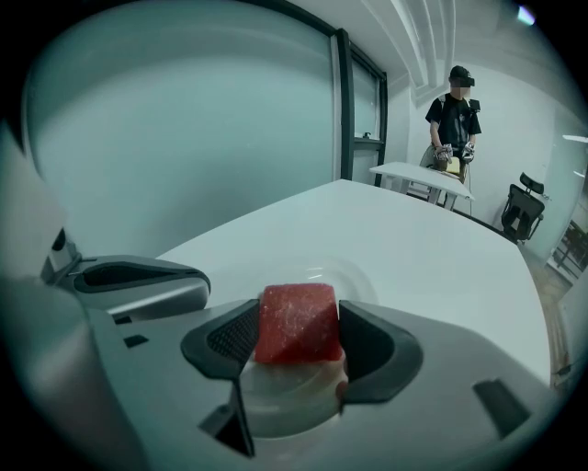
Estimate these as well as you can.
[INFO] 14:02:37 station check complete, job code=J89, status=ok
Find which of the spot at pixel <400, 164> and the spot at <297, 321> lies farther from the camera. the spot at pixel <400, 164>
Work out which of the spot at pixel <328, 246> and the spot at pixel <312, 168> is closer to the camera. the spot at pixel <328, 246>
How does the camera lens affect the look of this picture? Strong fisheye distortion with dark corners
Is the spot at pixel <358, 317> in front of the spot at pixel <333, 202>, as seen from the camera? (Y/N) Y
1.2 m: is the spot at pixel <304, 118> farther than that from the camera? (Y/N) N
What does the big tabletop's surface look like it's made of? It looks like a smooth white laminate or similar hard board.
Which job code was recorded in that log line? The log line recorded job code J89.
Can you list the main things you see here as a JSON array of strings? ["gripper", "red block-like item", "white plate", "white table", "person wearing a headset", "smaller white table", "black office chair", "frosted glass panel"]
